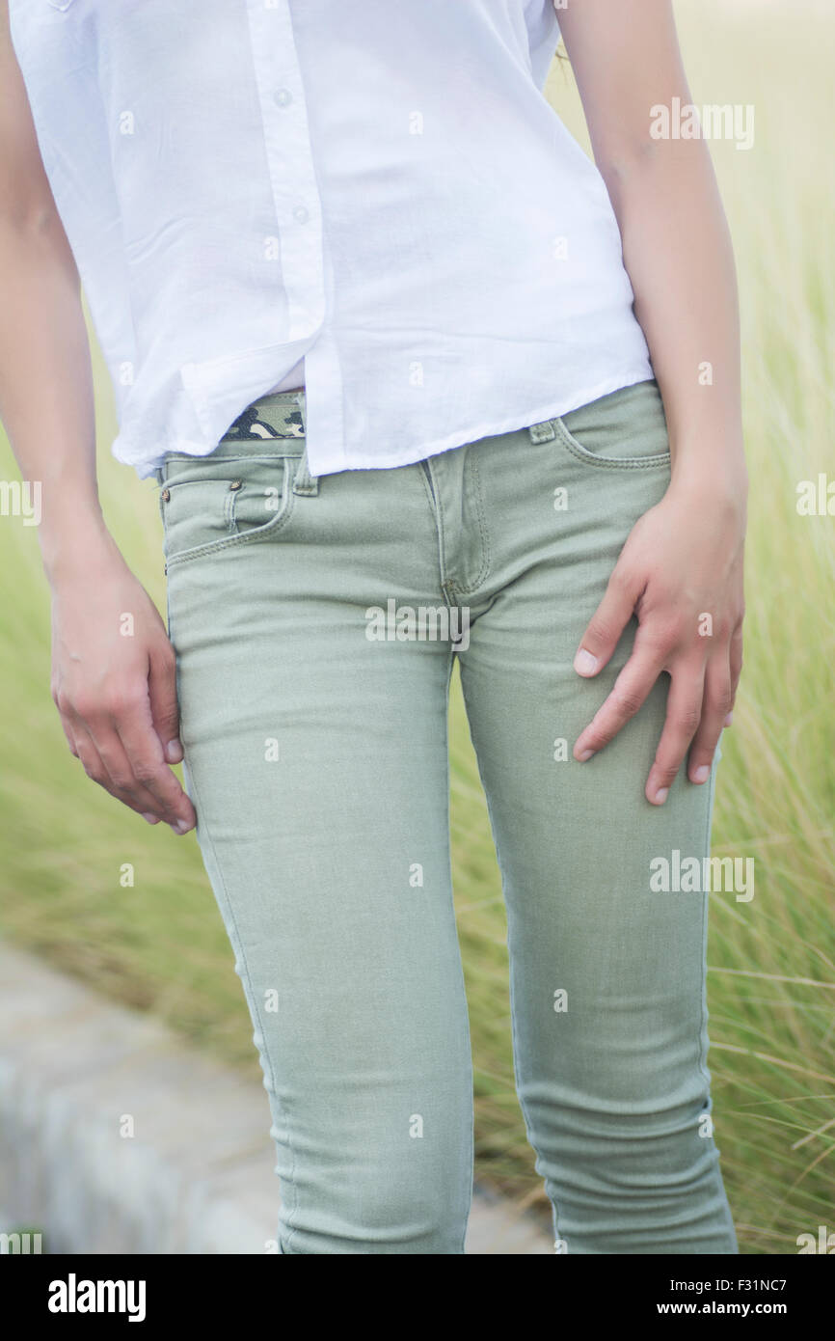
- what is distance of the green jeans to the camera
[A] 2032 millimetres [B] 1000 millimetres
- B
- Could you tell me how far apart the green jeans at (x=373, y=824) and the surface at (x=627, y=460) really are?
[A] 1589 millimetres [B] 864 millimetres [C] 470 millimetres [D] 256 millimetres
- D
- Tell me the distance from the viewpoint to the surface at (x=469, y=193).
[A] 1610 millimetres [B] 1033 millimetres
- B
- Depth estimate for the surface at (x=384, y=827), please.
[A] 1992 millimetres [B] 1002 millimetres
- B
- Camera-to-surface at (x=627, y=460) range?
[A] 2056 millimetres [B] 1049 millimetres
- B
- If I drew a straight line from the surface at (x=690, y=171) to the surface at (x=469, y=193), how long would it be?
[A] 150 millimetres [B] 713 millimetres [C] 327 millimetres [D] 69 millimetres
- A
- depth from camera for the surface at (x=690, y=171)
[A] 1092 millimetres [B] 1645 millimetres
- A
